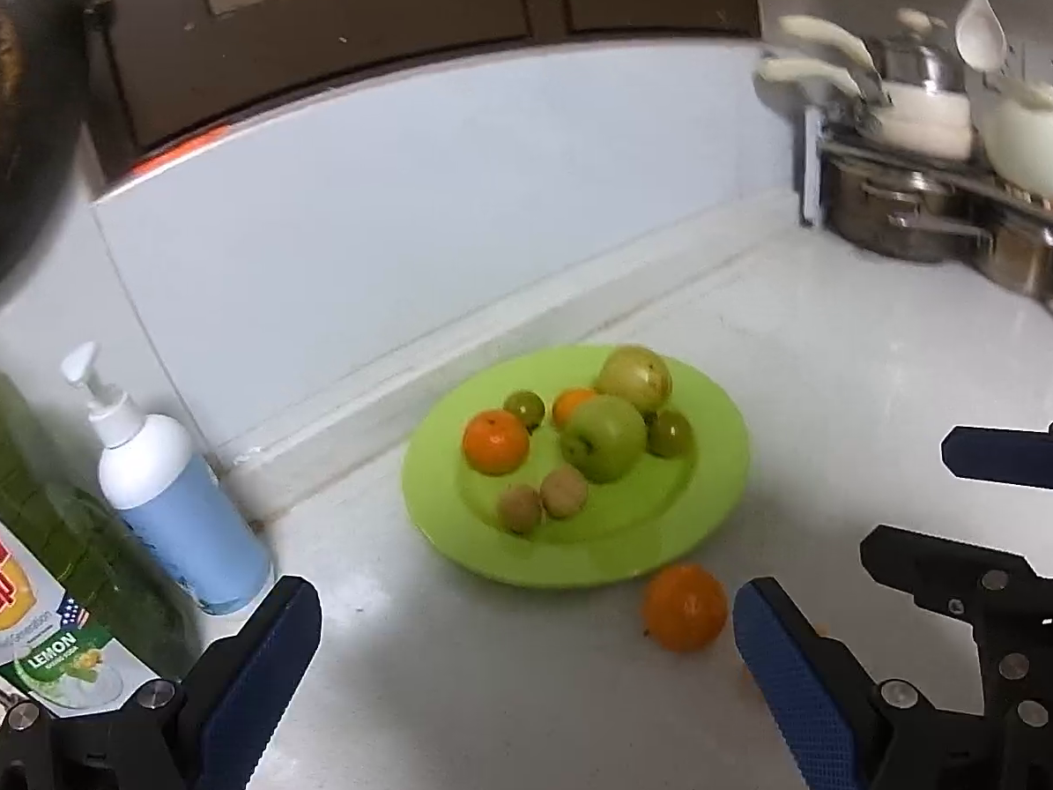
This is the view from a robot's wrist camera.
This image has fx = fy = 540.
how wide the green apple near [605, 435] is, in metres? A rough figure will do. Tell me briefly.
About 0.05m, judging by the image.

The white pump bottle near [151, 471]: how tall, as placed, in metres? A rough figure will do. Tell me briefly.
It stands 0.16m high.

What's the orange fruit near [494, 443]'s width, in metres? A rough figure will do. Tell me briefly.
Looks like 0.04m.

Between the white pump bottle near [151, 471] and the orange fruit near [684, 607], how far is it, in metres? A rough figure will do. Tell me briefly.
About 0.26m apart.

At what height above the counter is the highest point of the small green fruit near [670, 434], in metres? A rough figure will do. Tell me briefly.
Its top is 0.03m up.

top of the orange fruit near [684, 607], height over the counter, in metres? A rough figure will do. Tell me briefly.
Its top is 0.04m up.

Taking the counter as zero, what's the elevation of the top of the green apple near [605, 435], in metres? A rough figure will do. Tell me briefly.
It reaches 0.05m.

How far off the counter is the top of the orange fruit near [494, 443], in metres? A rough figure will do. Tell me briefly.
Its top is 0.04m up.

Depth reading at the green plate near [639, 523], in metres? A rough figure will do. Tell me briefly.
The camera is 0.30m from the green plate near [639, 523].

